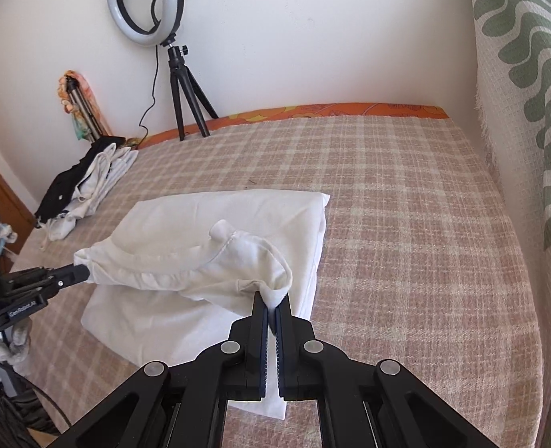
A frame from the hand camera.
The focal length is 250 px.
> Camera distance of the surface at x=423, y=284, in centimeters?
17.2 centimeters
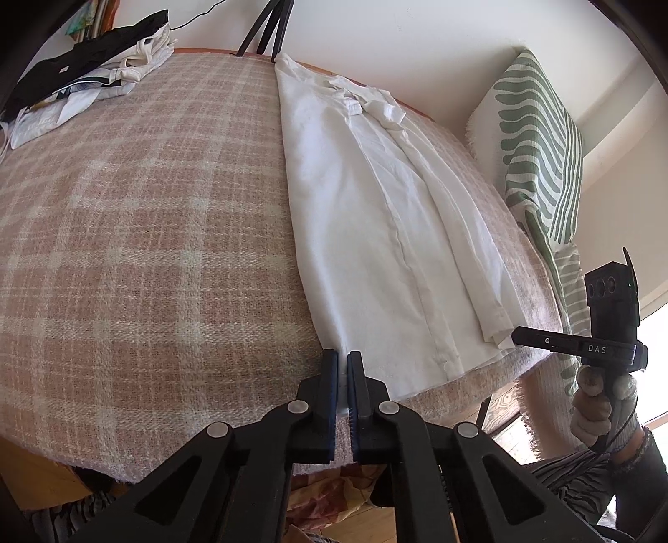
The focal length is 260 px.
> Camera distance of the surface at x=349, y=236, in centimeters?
16.6 centimeters
